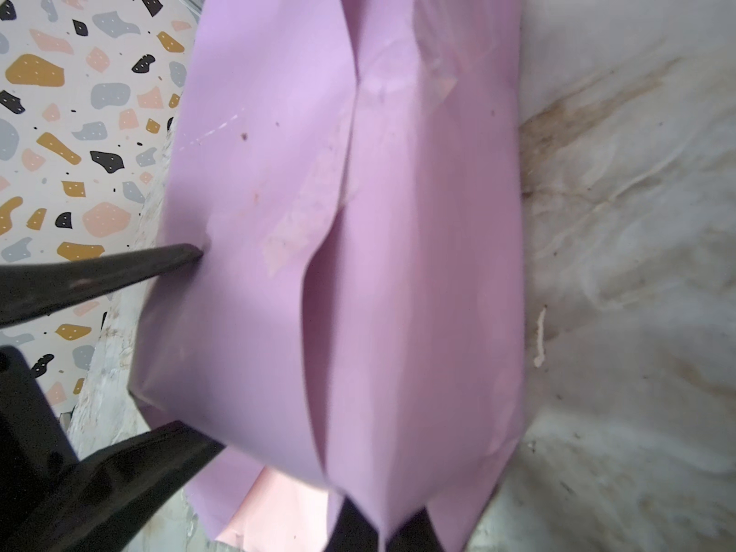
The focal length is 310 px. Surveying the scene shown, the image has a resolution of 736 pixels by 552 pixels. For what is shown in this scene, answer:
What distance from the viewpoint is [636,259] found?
9.0cm

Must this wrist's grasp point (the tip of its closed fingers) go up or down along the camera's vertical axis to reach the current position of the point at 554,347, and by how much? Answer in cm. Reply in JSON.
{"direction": "up", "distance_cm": 2.8}

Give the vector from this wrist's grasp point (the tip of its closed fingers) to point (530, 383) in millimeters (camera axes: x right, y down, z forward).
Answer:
(51, -16, 7)

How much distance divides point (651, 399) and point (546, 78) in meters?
0.11

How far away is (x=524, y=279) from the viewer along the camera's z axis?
110mm

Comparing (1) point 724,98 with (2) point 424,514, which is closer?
(2) point 424,514

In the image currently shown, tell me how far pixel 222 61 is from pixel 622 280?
0.16 m

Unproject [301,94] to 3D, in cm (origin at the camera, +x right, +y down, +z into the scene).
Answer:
(-1.7, -4.3, 7.9)

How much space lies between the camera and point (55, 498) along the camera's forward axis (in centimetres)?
10.9

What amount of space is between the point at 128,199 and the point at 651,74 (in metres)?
0.70

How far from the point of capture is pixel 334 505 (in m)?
0.14

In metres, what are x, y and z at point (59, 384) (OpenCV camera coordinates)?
(-0.514, 0.169, 0.542)

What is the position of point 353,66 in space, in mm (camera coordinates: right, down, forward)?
(-3, -41, 64)

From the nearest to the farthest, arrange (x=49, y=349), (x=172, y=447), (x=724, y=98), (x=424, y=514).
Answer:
(x=424, y=514)
(x=724, y=98)
(x=172, y=447)
(x=49, y=349)

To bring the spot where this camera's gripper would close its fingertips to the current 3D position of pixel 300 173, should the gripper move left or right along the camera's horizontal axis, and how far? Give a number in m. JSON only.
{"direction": "left", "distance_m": 0.019}

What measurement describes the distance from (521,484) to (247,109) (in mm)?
145

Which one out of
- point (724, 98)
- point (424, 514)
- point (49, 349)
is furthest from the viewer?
point (49, 349)

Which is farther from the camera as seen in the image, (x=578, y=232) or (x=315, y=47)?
(x=578, y=232)

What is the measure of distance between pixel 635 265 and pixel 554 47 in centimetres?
9.1

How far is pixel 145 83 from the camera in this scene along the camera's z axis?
1.853 ft

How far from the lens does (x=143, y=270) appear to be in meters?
0.10

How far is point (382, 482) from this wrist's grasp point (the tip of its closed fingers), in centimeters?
3.8

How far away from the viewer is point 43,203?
0.50m

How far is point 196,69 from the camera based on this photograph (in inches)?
5.47

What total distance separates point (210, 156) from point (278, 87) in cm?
4.5

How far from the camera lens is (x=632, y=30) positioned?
0.346 feet

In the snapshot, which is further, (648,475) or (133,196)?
(133,196)
